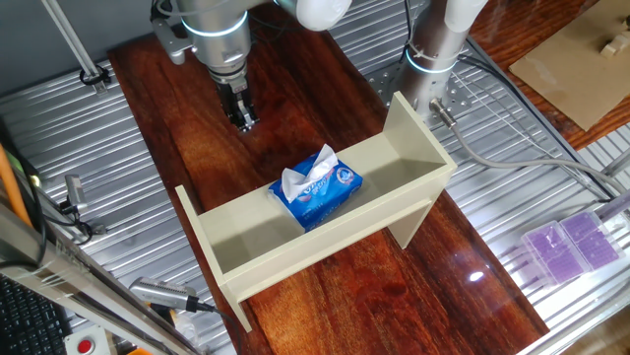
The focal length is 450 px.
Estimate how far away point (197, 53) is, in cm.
73.1
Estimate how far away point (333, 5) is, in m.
0.627
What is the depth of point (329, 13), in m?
0.634
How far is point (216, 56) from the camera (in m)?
0.718
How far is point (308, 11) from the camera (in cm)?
61.5
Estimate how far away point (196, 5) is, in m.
0.631
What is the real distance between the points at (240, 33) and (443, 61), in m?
0.536
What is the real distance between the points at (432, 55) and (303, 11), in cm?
50.3
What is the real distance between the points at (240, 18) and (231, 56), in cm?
6.6
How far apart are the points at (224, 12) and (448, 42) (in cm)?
54.6
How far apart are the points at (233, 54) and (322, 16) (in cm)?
17.2
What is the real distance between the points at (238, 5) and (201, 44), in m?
0.088
